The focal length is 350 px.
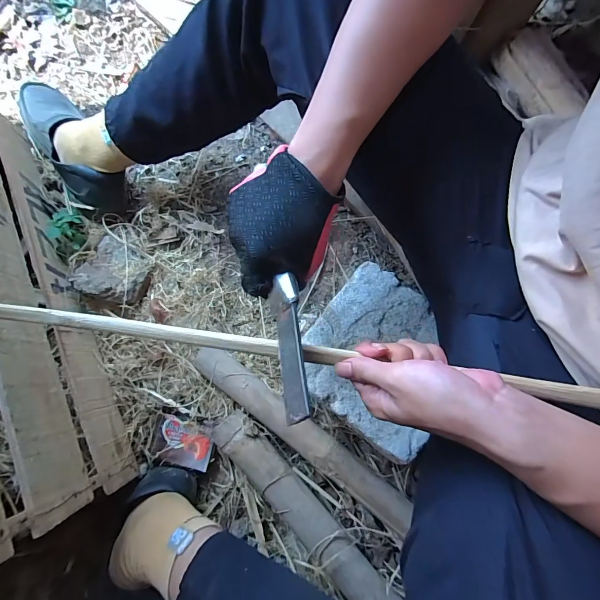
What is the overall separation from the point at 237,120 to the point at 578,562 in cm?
54.8

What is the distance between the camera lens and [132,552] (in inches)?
16.49

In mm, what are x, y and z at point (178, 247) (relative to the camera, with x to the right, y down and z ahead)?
(-202, -87, 582)

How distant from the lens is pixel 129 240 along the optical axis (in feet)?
1.885

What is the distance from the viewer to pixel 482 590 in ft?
0.749

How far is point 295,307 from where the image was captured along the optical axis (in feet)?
0.970

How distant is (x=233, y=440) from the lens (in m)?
0.492

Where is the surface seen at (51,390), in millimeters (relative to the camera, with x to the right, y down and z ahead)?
(-282, 103, 401)

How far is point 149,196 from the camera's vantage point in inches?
23.79

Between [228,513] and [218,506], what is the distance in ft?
0.057

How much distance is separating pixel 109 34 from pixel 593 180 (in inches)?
33.83

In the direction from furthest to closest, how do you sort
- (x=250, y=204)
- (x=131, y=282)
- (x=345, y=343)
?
(x=131, y=282), (x=345, y=343), (x=250, y=204)

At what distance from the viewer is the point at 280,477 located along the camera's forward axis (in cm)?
48.6

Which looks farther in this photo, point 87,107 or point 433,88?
point 87,107

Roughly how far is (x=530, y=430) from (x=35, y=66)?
3.096 feet

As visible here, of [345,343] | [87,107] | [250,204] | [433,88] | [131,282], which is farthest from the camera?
[87,107]

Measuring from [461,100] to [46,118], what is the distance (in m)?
0.606

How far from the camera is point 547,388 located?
11.17 inches

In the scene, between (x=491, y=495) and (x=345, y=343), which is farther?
(x=345, y=343)

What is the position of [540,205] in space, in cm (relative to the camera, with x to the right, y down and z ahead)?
(20.5, -8.1, 30.3)

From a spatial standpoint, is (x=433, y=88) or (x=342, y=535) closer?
(x=433, y=88)

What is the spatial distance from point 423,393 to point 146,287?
45.7cm

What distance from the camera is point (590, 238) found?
24.6 centimetres
